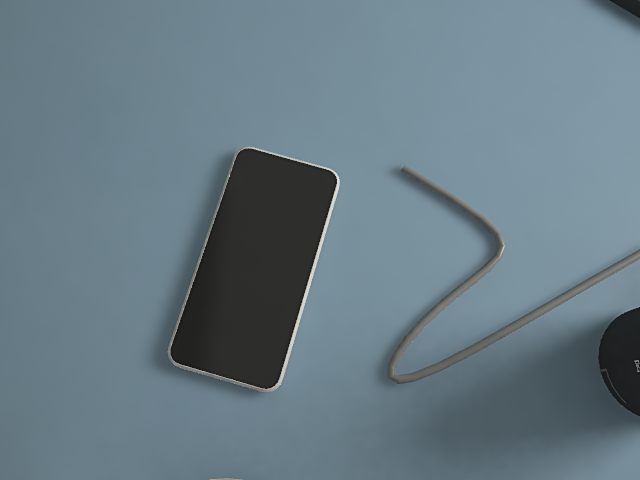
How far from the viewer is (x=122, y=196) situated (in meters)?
0.463

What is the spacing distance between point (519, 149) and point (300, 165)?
16.1cm

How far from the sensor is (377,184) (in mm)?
472

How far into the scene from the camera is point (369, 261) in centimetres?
45.6

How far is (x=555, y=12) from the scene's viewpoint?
20.24 inches

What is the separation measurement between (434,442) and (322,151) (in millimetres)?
213

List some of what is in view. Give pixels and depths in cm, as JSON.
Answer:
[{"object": "phone", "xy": [255, 270], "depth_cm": 44.4}]

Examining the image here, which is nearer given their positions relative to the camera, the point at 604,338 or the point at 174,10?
the point at 604,338

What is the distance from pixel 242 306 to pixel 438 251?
0.460 feet

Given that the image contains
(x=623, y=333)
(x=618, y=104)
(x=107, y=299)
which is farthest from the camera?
(x=618, y=104)

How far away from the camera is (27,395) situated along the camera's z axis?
0.425 meters

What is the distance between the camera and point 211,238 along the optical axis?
448mm

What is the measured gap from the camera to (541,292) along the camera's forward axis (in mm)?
455

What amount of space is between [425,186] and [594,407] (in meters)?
0.185

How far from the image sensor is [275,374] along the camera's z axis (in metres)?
0.426

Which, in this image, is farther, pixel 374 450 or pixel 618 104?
pixel 618 104

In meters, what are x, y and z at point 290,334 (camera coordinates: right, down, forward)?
(-0.019, 0.062, 0.433)

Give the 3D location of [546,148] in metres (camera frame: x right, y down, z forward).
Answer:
(0.165, -0.067, 0.483)
